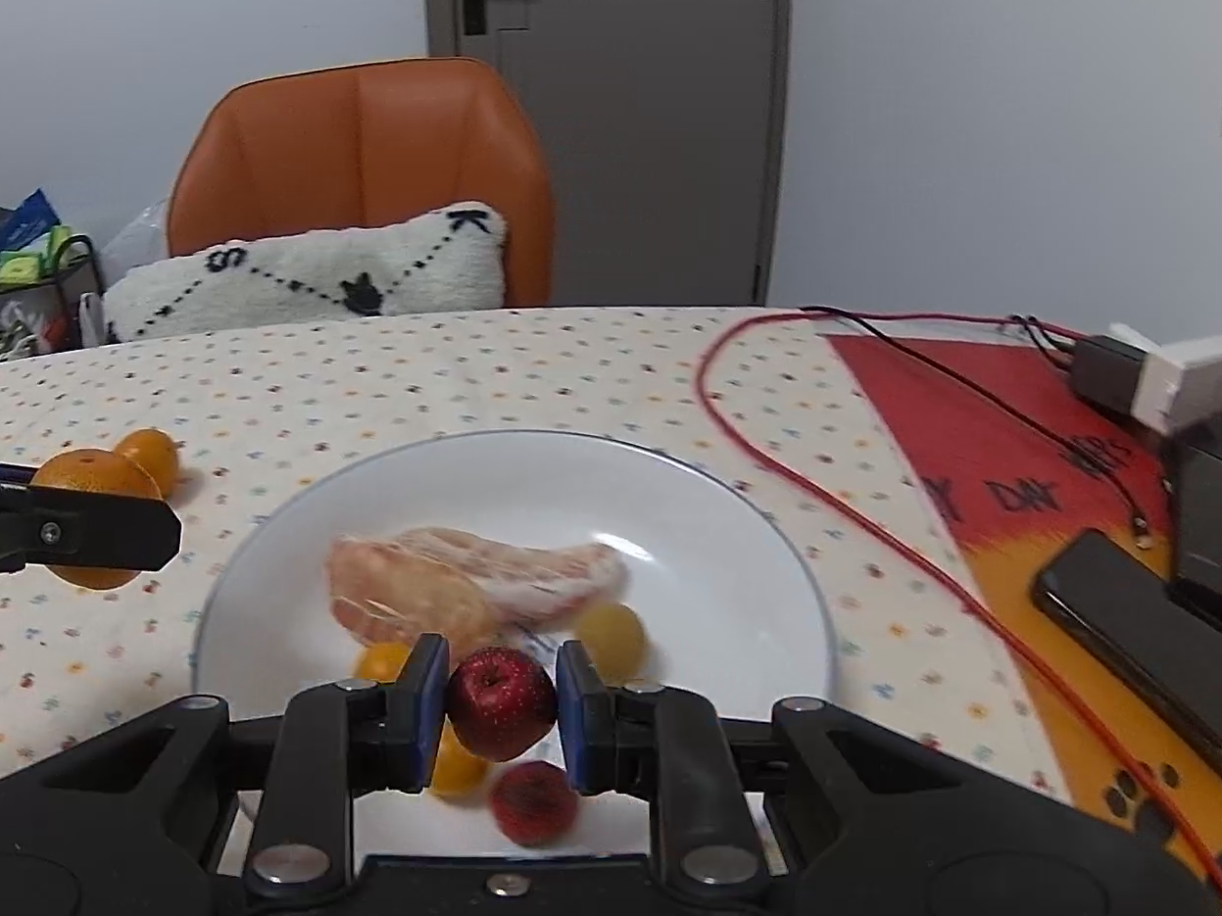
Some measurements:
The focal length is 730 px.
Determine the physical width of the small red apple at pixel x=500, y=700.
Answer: 1.8 cm
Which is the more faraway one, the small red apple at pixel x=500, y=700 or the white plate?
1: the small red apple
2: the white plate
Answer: 2: the white plate
